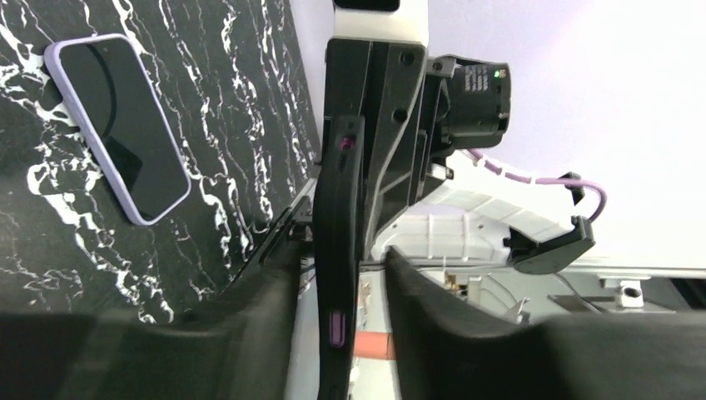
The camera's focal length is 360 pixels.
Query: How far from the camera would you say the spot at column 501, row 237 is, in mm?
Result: about 482 millimetres
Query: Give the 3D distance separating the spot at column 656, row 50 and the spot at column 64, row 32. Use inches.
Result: about 31.9 inches
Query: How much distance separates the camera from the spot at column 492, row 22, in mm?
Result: about 622 millimetres
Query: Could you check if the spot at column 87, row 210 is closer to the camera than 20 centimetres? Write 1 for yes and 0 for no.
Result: 0
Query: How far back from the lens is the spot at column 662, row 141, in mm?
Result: about 668 millimetres
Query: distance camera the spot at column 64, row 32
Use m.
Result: about 0.260 metres
